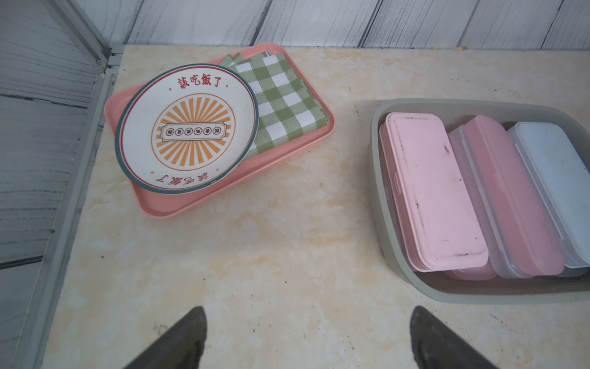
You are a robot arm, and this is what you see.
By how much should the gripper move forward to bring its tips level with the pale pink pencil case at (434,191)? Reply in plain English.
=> Roughly 16.5 cm ahead of the tips.
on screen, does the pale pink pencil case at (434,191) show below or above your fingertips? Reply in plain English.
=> In the photo, the pale pink pencil case at (434,191) is above the fingertips.
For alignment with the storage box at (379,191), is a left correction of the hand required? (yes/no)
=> No.
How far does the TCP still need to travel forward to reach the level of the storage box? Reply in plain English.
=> Approximately 15.3 cm.
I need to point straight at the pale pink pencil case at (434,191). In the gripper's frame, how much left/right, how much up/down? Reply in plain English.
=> Go 16.4 cm right and 2.5 cm down.
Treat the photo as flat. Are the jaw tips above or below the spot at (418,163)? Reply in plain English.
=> The jaw tips appear below the spot at (418,163) in the photo.
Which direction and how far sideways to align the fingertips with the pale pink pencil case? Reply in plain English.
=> Around 16.4 cm right.
